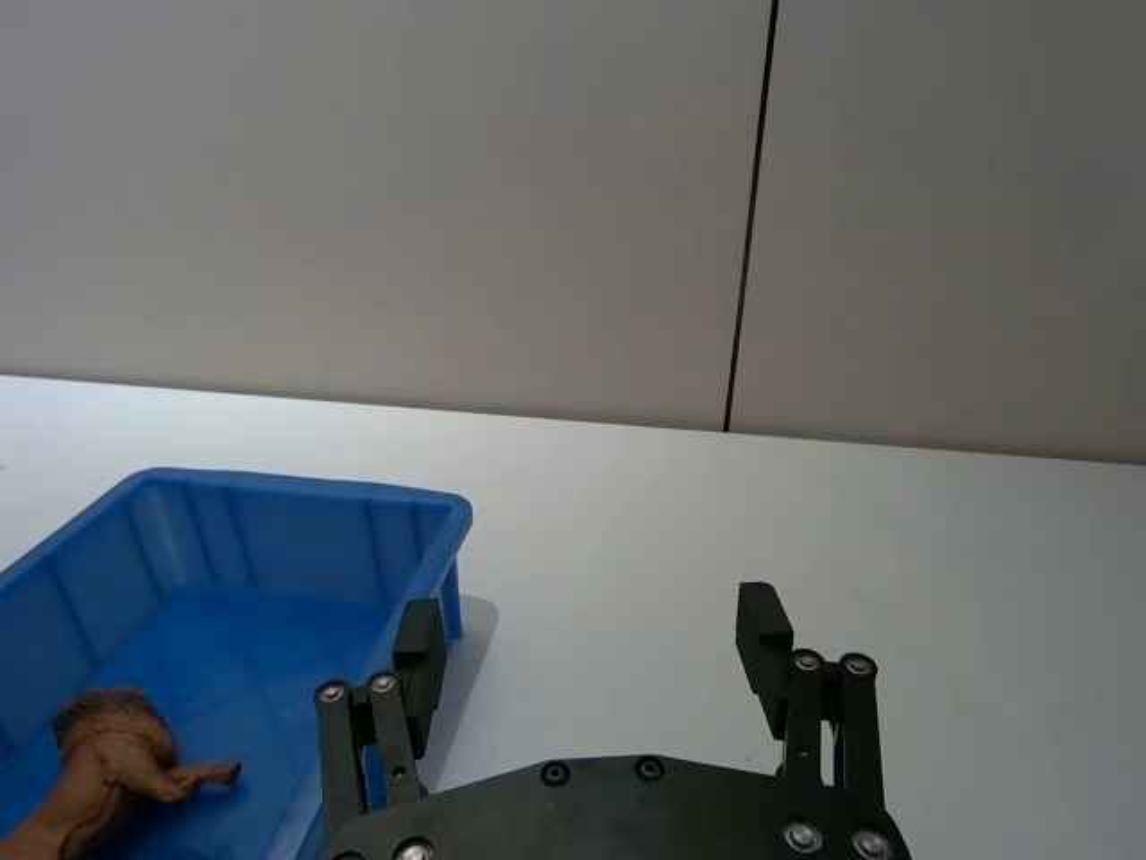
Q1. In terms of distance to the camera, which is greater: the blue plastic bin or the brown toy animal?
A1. the blue plastic bin

